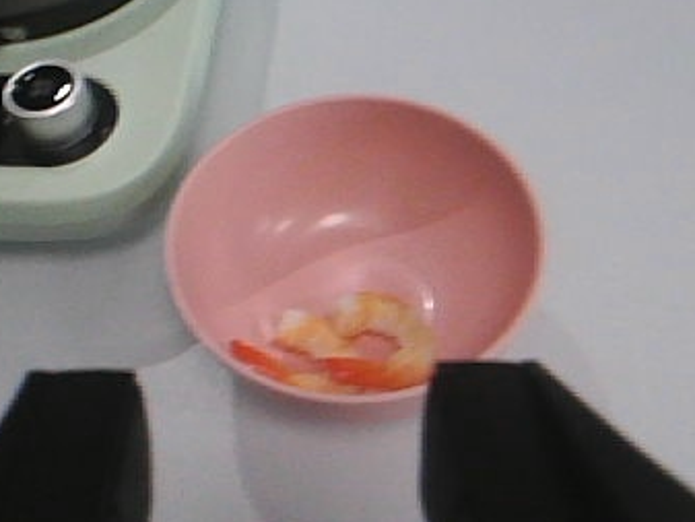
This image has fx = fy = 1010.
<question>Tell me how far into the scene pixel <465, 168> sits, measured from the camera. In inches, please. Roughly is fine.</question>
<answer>15 in or so.</answer>
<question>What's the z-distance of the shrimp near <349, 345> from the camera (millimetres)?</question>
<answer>Around 371 mm.</answer>
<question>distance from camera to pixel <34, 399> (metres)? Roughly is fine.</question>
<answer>0.11 m or so.</answer>
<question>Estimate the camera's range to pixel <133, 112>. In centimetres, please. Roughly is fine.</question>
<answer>Somewhere near 40 cm.</answer>
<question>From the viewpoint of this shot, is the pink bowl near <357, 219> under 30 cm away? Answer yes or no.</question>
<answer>No.</answer>
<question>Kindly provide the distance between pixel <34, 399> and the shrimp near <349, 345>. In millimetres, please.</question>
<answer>roughly 261 mm</answer>
